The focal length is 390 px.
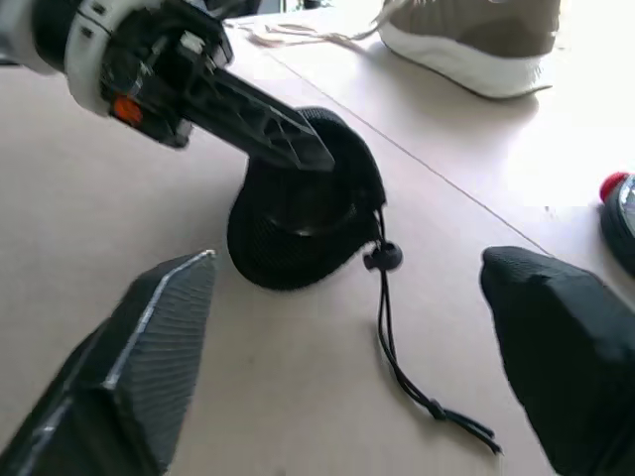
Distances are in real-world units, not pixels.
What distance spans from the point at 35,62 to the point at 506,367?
0.221 m

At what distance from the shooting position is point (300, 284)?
0.670 feet

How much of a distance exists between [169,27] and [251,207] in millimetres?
85

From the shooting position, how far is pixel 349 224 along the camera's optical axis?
7.88 inches

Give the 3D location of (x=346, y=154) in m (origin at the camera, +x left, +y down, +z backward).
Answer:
(-0.016, -0.040, -0.188)

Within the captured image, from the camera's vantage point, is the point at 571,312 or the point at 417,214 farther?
the point at 417,214

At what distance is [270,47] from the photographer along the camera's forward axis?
0.461 m

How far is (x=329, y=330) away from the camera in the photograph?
0.188 metres

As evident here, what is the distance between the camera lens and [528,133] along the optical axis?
0.339 metres

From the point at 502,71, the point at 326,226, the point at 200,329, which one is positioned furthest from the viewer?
the point at 502,71

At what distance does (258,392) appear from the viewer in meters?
0.164

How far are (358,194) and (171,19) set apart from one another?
113 mm

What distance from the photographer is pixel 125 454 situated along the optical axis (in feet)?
0.198

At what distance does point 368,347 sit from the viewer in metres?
0.183

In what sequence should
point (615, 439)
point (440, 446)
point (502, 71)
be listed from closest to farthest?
1. point (615, 439)
2. point (440, 446)
3. point (502, 71)

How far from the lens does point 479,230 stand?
0.807ft

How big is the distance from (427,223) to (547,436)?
184 mm

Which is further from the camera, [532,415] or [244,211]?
[244,211]

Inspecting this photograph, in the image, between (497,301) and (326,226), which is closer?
(497,301)

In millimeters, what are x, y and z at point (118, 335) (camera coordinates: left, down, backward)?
(31, 16, -61)

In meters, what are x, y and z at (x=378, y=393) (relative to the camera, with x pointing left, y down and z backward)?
(-0.028, 0.067, -0.168)

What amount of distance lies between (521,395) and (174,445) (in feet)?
0.225

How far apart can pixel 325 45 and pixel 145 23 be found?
1.169 ft
